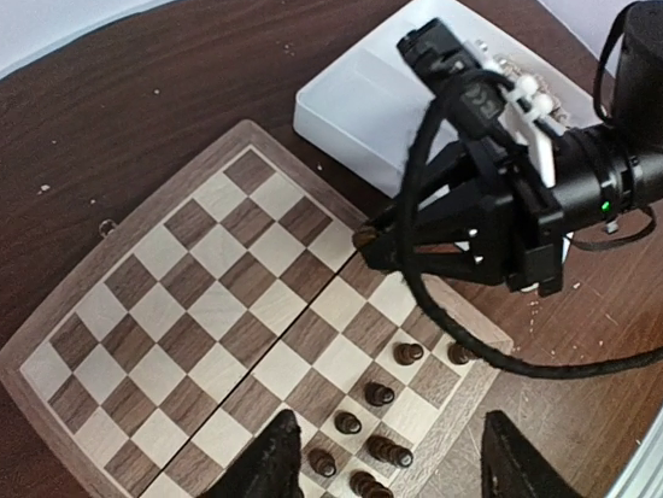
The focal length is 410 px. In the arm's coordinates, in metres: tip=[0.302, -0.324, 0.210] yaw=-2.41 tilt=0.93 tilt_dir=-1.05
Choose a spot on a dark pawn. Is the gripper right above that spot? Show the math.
Dark pawn: at (381, 449)
Going straight down, the gripper lands at: (319, 418)
Gap right in the picture ≈ 0.039 m
Gap up in the picture ≈ -0.020 m
Picture right, in the arm's axes = (cos(yaw), sin(yaw)) = (cos(-2.41), sin(-2.41)) = (-0.744, -0.668)
Picture up, in the arm's axes = (-sin(yaw), cos(yaw)) = (0.668, -0.744)
Move = gap right × picture right + gap up × picture up = 0.039 × (-0.744, -0.668) + (-0.020) × (0.668, -0.744) = (-0.042, -0.011) m
Goal = tip + move = (0.302, -0.324) + (-0.042, -0.011) = (0.260, -0.335) m
Length of the move = √((-0.042)² + (-0.011)²) = 0.043 m
Lined up (within 0.02 m)? 0.043 ≥ 0.02, so no
